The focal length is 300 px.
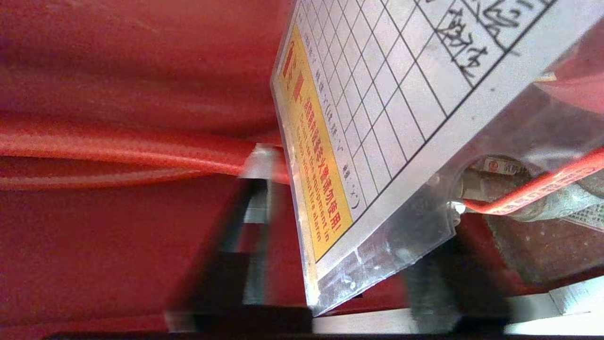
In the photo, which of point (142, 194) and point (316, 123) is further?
point (142, 194)

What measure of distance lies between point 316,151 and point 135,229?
167 mm

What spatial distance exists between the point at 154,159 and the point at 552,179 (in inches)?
8.44

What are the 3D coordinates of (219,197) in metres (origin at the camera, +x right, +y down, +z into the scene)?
(-0.073, 0.022, 0.262)

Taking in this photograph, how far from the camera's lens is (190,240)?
0.236 meters

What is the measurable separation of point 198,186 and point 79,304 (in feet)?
0.366

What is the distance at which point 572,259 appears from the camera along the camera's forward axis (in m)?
0.265

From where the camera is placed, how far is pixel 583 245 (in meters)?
0.256

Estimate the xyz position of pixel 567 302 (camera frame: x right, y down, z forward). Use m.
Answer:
(0.232, 0.117, 0.269)

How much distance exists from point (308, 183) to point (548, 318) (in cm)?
27.5

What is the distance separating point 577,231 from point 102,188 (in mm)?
390

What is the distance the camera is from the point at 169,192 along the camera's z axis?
251mm

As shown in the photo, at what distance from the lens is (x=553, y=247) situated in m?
0.276

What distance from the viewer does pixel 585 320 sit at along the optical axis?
0.261m

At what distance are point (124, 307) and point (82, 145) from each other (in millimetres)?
107

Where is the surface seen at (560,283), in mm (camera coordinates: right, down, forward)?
(230, 101, 274)

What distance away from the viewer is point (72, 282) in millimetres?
197

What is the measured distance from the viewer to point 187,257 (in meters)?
0.228

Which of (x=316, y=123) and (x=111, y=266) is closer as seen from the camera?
(x=316, y=123)

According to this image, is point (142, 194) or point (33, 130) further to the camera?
point (142, 194)

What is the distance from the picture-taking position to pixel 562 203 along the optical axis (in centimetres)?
24.4
